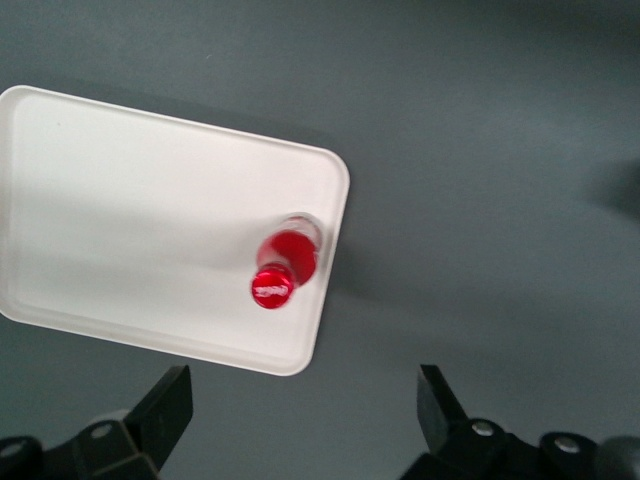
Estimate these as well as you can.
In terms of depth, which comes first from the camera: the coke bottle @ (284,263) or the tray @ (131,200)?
the coke bottle
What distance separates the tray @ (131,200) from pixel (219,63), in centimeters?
about 17.8 cm
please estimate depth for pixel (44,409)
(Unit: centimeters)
about 48.5 cm
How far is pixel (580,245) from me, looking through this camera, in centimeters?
about 43.1 cm
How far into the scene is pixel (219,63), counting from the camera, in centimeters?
about 39.8 cm
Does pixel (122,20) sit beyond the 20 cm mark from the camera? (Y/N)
Y
